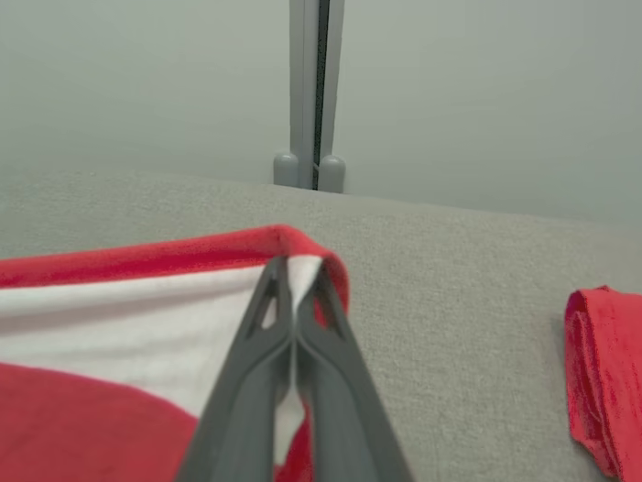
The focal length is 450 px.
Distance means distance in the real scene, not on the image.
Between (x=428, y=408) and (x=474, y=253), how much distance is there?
141mm

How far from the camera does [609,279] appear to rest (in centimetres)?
31.4

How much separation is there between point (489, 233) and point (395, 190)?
13.22 inches

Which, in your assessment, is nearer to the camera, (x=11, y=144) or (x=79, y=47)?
(x=79, y=47)

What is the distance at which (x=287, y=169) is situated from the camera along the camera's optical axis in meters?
0.67

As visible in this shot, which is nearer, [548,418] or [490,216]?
[548,418]

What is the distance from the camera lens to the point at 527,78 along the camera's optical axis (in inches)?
21.62

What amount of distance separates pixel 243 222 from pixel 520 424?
22.2 cm

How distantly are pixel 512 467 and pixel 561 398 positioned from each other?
53 millimetres

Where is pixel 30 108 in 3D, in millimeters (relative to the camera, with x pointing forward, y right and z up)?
(687, -465, 212)

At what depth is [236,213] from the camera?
351 millimetres

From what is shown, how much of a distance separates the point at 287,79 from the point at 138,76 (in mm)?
216

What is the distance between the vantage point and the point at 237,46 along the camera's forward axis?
57.6 centimetres

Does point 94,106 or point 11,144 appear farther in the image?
point 11,144

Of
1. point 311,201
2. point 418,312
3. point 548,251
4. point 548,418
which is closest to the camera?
point 548,418

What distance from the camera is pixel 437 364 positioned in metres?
0.24

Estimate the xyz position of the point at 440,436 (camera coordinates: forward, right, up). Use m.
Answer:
(0.213, 0.056, -0.092)

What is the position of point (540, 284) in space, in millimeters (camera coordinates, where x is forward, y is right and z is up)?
(304, 146, -29)

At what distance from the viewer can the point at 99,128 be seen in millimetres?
688

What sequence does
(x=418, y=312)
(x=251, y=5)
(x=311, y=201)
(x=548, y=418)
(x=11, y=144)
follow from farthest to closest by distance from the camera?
(x=11, y=144) → (x=251, y=5) → (x=311, y=201) → (x=418, y=312) → (x=548, y=418)

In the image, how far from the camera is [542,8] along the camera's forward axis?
501 millimetres

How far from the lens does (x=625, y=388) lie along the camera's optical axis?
0.691ft

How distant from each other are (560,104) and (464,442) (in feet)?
1.62
